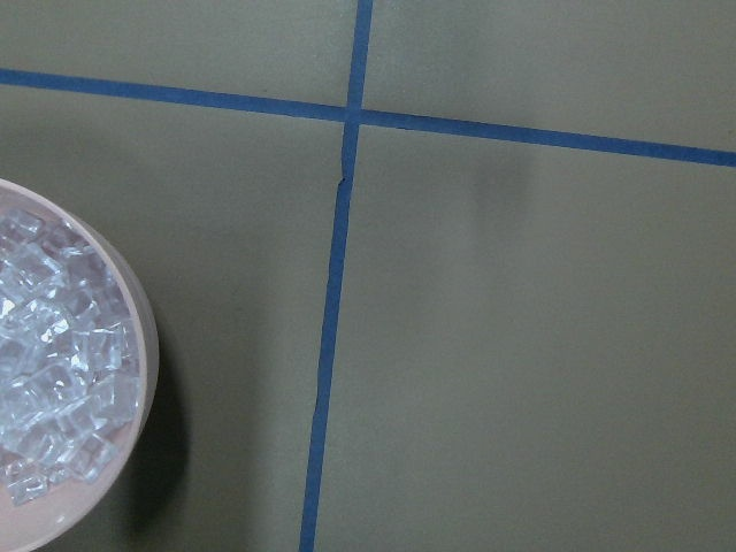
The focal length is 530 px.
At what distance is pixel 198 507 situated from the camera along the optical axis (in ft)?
1.202

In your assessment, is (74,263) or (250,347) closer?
(74,263)

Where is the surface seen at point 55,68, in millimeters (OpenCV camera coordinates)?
(-209, -138, 354)

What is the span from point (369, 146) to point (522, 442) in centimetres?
23.1

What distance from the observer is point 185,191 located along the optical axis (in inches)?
14.13

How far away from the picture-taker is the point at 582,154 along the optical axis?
366 mm

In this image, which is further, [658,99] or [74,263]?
[658,99]

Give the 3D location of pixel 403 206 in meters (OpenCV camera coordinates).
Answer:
(0.023, -0.047, 0.364)

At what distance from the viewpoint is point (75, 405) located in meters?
0.305

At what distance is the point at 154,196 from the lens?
358mm

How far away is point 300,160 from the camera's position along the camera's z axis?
0.361 metres

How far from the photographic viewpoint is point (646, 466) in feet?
1.231

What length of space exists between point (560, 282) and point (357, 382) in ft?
0.516

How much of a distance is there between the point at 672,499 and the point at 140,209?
0.422 metres

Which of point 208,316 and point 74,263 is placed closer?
point 74,263

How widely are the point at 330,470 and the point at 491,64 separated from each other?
0.300 meters

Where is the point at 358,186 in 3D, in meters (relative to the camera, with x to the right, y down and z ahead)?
(-0.008, -0.060, 0.363)

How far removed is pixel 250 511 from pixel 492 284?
0.230 metres

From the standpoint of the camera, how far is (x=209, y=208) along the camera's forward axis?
36.0 cm

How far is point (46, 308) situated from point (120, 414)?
2.91 inches

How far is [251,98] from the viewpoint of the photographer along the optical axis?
0.358 m
